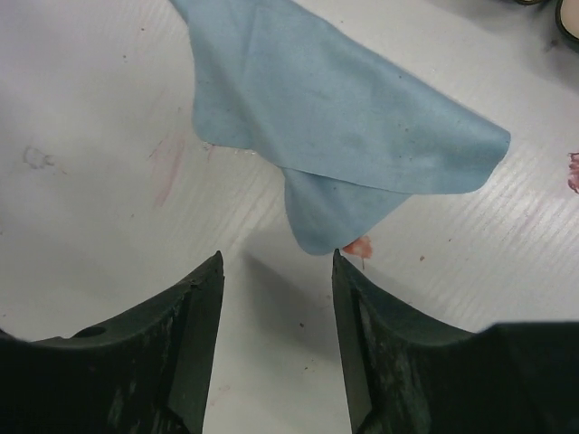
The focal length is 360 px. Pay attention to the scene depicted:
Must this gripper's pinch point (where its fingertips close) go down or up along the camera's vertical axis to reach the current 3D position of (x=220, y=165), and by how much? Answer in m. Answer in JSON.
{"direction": "up", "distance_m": 0.044}

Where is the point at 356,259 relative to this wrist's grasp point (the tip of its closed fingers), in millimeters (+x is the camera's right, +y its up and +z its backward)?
(35, 2, -10)

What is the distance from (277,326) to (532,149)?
133mm

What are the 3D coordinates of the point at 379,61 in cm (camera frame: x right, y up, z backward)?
(3.6, 6.5, -14.5)

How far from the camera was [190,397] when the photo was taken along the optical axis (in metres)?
0.10

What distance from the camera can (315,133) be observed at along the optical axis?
0.505 ft

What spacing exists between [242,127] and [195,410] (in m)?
0.11

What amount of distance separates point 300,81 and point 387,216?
0.07 metres

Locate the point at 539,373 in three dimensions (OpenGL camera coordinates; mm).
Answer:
(22, -14, -31)

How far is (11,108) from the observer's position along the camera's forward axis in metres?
0.18

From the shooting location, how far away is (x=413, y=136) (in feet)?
0.48

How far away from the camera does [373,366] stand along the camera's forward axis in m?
0.08

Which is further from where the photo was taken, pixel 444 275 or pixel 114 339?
pixel 444 275

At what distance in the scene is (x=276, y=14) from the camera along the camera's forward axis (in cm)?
15.0

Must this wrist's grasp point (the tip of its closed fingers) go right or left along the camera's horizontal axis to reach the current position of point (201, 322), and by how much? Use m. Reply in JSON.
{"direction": "left", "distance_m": 0.022}

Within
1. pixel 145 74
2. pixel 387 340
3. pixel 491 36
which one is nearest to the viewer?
pixel 387 340

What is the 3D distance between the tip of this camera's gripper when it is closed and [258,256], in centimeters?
2.1

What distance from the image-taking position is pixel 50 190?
0.605 feet

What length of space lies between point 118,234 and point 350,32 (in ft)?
0.48

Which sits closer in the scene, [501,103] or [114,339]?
[114,339]

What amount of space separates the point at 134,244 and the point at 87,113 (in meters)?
0.07

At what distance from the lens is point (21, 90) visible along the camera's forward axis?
17.9 centimetres

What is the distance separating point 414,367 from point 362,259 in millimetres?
109

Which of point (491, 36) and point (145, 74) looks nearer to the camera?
point (491, 36)

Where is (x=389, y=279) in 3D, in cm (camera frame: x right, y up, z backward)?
(4.3, -2.7, -15.7)

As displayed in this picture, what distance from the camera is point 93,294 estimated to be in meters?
0.19

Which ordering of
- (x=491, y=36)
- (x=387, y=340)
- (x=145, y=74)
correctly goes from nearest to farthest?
(x=387, y=340), (x=491, y=36), (x=145, y=74)
